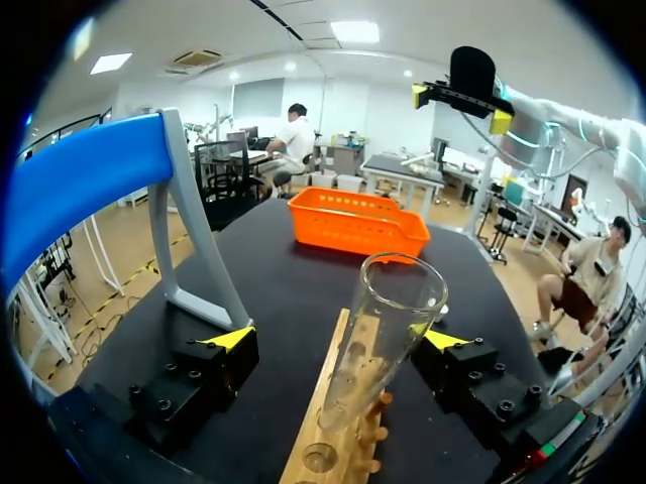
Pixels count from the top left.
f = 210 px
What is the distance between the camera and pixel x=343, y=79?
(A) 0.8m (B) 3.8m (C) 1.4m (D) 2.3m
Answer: (B)
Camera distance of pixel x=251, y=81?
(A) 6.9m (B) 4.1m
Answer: (B)
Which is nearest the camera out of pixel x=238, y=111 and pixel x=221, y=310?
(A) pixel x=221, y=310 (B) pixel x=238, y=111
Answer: (A)
